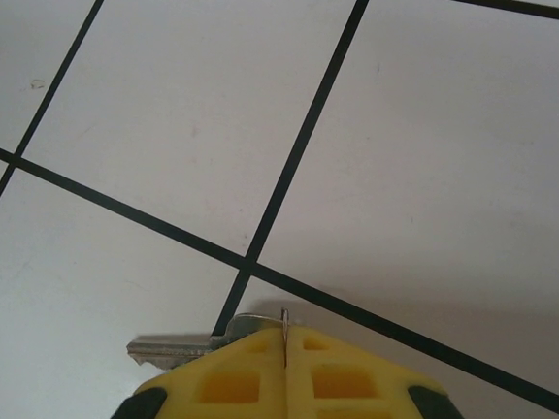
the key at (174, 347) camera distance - 111 mm
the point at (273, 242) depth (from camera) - 112 mm
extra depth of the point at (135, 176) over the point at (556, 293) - 34 mm
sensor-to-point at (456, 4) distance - 115 mm
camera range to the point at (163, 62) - 135 mm
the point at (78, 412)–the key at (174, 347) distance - 36 mm
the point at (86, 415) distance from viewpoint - 113 mm
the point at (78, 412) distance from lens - 114 mm
